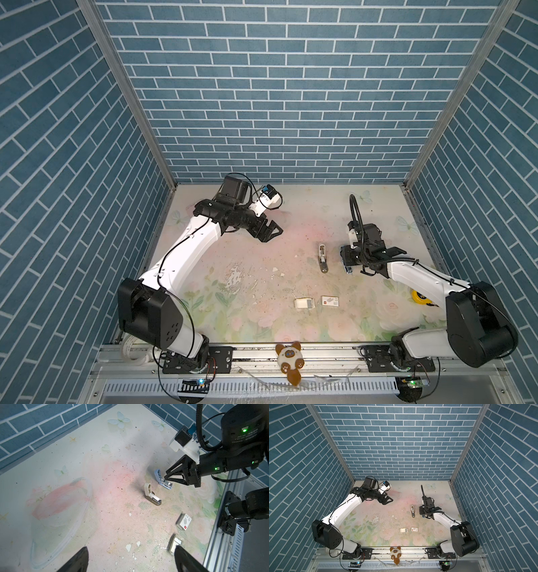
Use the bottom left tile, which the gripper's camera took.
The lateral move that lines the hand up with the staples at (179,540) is 18 cm to the right.
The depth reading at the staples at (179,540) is 34 cm.
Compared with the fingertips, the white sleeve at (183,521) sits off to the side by 20 cm to the right.
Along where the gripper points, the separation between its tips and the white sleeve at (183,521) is 21 cm.
